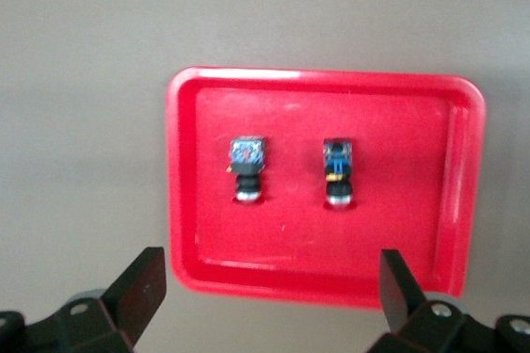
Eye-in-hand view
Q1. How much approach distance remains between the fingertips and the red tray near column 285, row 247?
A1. I'd say 0.269 metres.

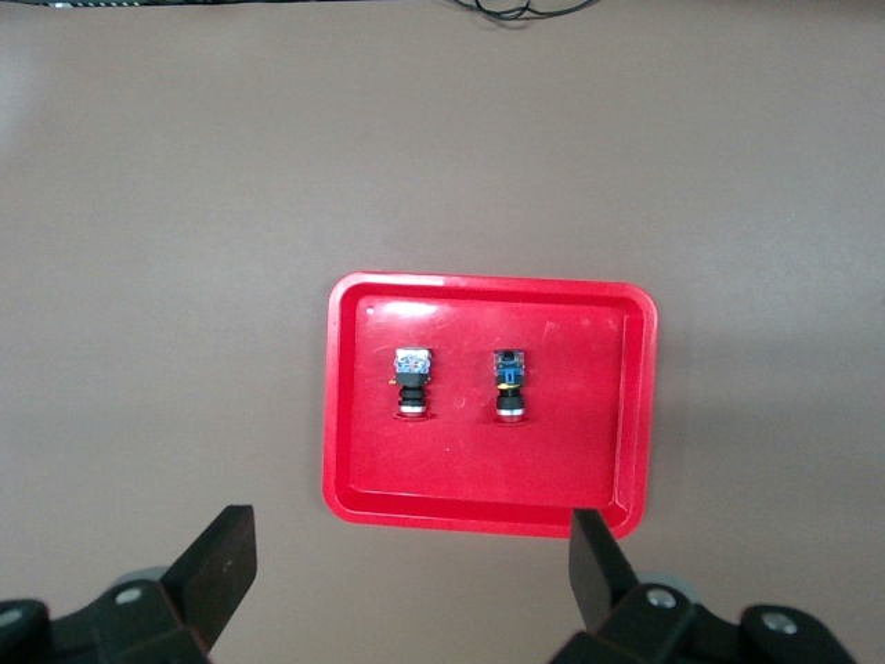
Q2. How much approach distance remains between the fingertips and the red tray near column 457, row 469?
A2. I'd say 0.411 metres.

